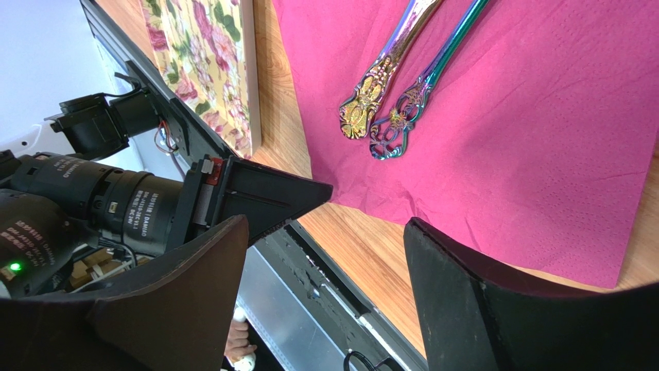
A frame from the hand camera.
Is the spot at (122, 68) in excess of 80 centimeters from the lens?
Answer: No
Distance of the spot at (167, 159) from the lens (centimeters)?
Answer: Roughly 69.6 centimeters
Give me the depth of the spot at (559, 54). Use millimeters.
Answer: Roughly 122 millimeters
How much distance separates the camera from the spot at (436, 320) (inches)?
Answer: Roughly 4.2 inches
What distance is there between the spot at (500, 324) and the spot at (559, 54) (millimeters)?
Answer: Roughly 108 millimeters
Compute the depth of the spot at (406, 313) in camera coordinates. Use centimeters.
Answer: Roughly 28.7 centimeters
